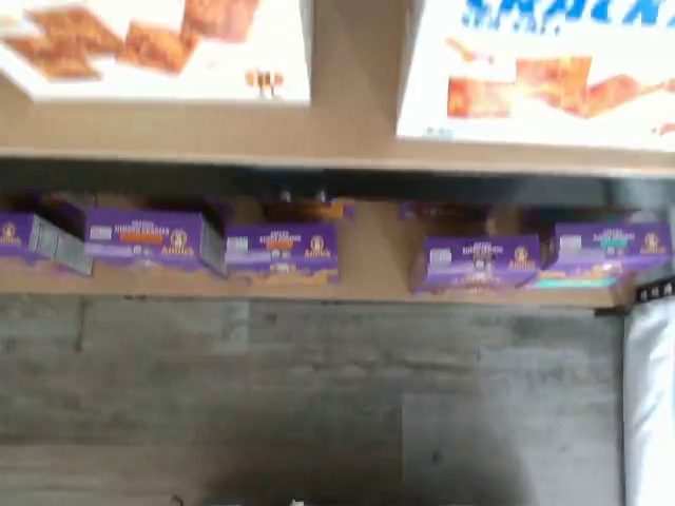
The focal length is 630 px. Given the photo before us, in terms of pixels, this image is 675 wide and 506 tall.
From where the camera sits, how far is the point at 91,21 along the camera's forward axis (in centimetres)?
24.4

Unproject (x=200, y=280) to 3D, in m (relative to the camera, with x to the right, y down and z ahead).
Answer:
(-0.223, 0.025, 0.972)

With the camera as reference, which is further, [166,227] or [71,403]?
[71,403]

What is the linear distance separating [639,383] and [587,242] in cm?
32.5

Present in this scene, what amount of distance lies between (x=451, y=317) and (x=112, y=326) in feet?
1.80

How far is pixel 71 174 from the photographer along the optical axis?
14.05 inches

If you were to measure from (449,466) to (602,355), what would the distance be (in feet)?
0.98

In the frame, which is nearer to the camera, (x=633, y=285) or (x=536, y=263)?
(x=536, y=263)

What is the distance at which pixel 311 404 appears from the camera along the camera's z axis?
39.79 inches

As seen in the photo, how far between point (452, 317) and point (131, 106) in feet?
2.55

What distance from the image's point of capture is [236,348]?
3.366 ft

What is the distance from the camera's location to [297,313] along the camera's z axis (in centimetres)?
103.3

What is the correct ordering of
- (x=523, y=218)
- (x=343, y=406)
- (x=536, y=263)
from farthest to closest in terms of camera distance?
1. (x=343, y=406)
2. (x=523, y=218)
3. (x=536, y=263)

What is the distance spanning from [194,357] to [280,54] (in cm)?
81.8

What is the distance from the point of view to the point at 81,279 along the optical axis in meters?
0.98

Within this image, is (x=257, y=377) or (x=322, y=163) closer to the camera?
(x=322, y=163)

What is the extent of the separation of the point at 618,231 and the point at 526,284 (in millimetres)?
166

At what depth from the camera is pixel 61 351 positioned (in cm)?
102.9

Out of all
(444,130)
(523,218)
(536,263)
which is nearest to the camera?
(444,130)

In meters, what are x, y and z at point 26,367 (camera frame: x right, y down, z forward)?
(-0.512, 0.165, 1.026)

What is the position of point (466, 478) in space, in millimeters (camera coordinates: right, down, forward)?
(186, 330, 989)

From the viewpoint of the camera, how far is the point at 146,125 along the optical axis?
0.32 metres

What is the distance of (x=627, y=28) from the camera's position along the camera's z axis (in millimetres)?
214
